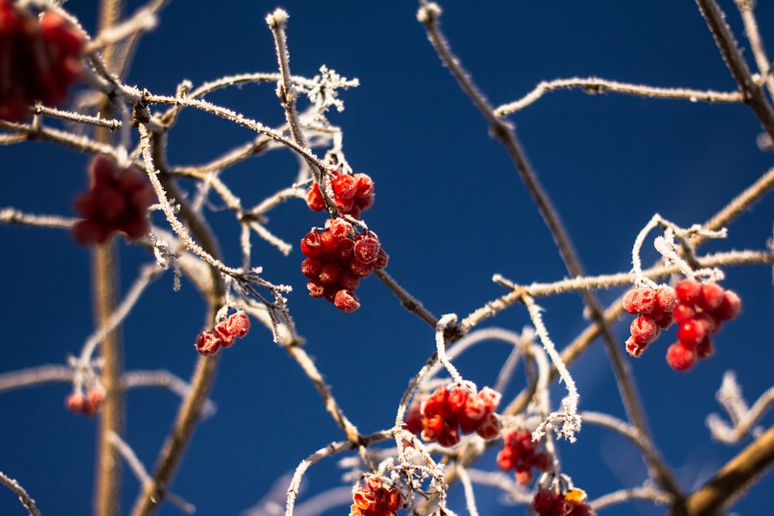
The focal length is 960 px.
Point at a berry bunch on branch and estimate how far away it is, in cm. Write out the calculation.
Pixel: (455, 415)
Endpoints: (405, 422), (496, 408)
Size in pixels = sqrt((496 - 405)**2 + (422 - 408)**2) = 92 px
True size ~ 3.2 cm
Distance = focal length * true size / size in pixels = 960 * 3.2 / 92 = 33.4 cm
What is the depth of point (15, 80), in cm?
23.3
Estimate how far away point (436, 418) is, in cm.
34.1
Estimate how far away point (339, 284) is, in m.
0.336
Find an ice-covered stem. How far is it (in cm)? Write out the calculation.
Pixel: (618, 87)
Endpoints: (494, 110), (741, 93)
Size in pixels = sqrt((741 - 494)**2 + (110 - 93)**2) = 248 px
True size ~ 9.5 cm
Distance = focal length * true size / size in pixels = 960 * 9.5 / 248 = 36.8 cm
